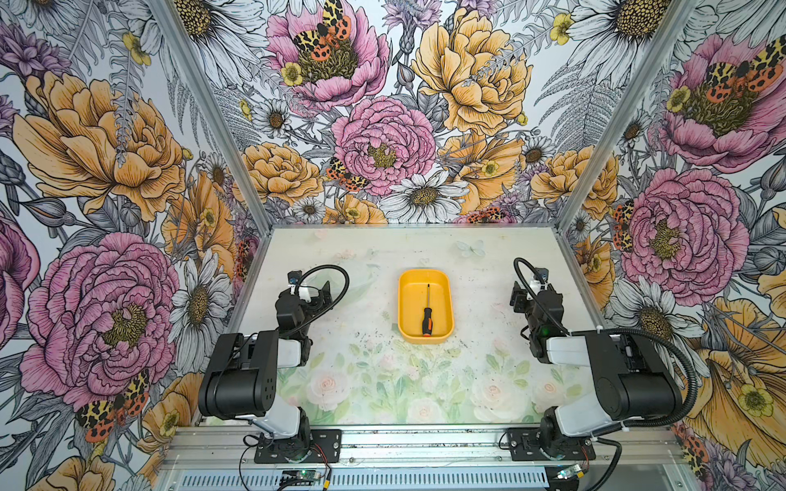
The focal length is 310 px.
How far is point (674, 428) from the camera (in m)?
0.775
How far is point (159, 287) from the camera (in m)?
0.727
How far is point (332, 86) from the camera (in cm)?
87.9
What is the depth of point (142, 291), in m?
0.680
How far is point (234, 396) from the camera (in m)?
0.452
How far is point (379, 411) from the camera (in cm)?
81.0
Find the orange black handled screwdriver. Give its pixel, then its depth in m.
(427, 323), 0.931 m
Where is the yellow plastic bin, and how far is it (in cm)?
(412, 283), 103.5 cm
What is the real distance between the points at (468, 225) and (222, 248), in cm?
90.3
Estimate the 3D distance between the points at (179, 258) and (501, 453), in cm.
93.2
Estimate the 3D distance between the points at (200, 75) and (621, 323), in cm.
139.8
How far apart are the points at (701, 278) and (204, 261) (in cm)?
125.8
